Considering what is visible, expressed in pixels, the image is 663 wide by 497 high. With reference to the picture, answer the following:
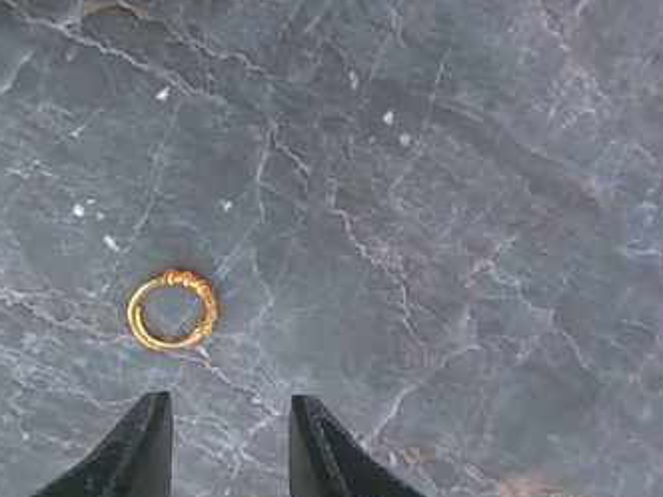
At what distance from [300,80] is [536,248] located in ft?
0.278

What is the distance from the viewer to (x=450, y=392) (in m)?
0.233

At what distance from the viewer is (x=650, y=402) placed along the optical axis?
26.3cm

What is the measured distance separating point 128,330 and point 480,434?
115mm

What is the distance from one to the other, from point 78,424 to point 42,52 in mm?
93

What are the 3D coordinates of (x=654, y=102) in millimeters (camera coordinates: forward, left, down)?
(221, -85, -38)

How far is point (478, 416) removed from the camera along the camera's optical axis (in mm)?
240

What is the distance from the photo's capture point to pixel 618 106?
8.57 inches

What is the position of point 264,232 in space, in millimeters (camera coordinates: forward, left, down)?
(195, 17, -4)

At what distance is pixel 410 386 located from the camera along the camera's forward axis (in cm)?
22.7

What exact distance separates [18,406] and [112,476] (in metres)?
0.103

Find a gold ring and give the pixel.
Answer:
(174, 310)

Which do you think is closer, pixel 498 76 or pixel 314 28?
pixel 314 28

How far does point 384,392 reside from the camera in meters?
0.225

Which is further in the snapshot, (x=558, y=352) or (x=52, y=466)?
(x=558, y=352)

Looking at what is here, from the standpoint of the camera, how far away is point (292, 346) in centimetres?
20.9

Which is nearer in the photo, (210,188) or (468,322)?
(210,188)

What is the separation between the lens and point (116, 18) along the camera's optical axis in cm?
16.6
